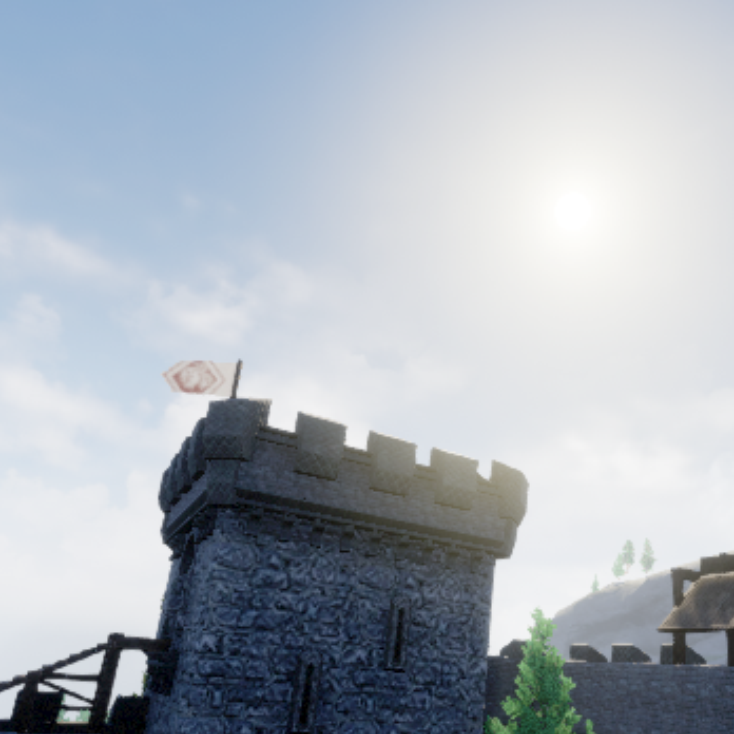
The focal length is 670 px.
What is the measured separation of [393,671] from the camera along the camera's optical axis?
69.0 ft

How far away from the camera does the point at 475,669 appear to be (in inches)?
869

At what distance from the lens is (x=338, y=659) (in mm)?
20588

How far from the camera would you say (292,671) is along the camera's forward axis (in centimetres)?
1998

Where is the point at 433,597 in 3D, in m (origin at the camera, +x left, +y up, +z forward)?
(-2.30, -8.24, 22.47)

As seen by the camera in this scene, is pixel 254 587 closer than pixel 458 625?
Yes

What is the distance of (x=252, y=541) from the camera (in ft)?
69.0

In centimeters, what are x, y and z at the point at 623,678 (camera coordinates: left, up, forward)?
(-879, -1092, 2089)

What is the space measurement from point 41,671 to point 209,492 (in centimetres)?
752

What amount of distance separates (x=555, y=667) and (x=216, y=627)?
10247mm

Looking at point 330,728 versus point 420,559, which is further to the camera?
point 420,559

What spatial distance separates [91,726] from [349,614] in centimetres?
851

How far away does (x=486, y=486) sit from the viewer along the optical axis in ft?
80.1

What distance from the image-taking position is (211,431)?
70.7 feet

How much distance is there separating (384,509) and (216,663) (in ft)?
22.7

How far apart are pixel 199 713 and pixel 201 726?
1.15 feet

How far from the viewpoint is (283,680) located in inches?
779

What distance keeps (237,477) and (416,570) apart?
22.3ft

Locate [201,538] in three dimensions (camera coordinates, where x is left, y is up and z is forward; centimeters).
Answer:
(523, -587, 2249)

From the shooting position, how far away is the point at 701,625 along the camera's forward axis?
1874 centimetres

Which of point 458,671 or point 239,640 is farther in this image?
point 458,671
